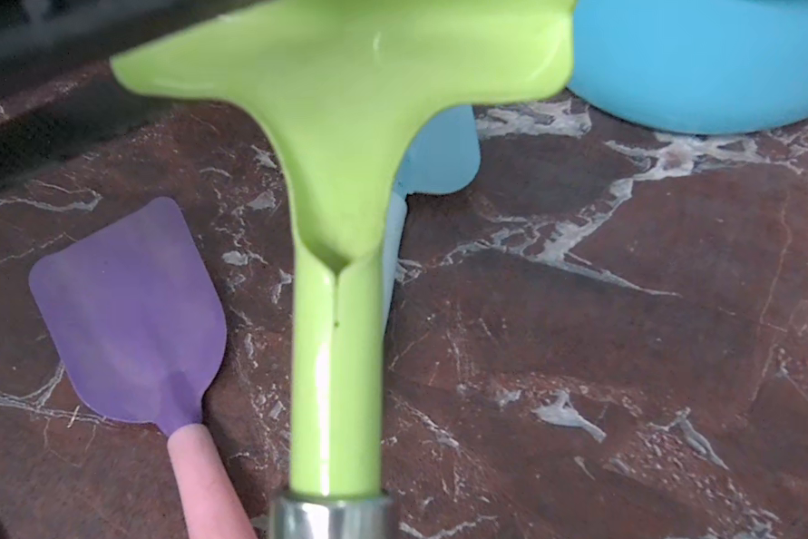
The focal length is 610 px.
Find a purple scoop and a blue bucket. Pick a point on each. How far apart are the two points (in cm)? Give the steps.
Purple scoop: at (122, 291), depth: about 27.4 cm
Blue bucket: at (709, 49), depth: about 22.4 cm
Offset across the image: about 24.5 cm
Depth offset = 27.4 - 22.4 = 5.0 cm
Total distance = sqrt(offset across the image^2 + depth offset^2) = sqrt(24.5^2 + 5.0^2) = 25.0 cm
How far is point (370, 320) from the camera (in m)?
0.082
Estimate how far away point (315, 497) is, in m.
0.074
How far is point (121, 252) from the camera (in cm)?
27.6
